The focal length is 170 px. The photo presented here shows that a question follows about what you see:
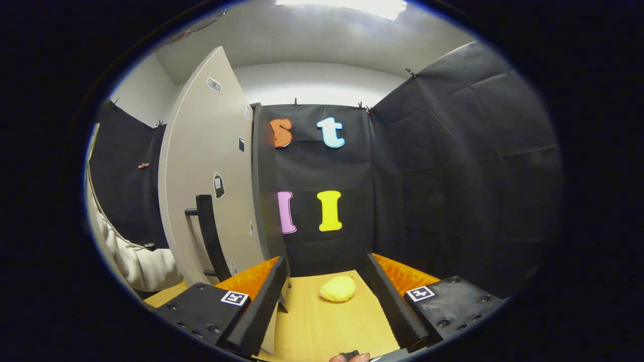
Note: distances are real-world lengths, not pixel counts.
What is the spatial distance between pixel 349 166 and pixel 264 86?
3.341ft

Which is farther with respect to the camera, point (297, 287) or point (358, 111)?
point (358, 111)

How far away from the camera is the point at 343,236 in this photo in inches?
39.33

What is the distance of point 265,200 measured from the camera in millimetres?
521

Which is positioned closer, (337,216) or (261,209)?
(261,209)

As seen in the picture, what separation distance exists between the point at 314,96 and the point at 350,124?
39.9cm

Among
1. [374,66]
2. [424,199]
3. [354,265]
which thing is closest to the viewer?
[424,199]

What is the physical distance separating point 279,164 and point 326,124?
0.438 meters

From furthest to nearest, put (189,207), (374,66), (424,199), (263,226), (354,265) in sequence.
1. (374,66)
2. (354,265)
3. (424,199)
4. (263,226)
5. (189,207)

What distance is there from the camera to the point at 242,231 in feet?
1.072

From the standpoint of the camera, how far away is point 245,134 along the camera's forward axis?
1.325ft

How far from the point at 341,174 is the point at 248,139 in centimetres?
68.5

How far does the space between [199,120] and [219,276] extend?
25.2 centimetres

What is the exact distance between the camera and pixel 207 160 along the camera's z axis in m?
0.215

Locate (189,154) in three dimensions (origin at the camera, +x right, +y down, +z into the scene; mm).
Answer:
(-182, -47, 162)

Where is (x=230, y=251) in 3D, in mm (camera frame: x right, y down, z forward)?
(-174, 142, 245)

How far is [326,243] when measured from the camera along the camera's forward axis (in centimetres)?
97.9

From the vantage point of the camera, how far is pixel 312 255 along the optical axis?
958 millimetres

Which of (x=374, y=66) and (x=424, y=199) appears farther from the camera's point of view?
(x=374, y=66)

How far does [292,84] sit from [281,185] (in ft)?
3.096

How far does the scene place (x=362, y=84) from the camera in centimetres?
118.3

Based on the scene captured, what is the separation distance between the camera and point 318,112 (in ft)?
3.406

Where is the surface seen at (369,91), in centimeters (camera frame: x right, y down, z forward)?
(41.1, -93.6, 117.6)
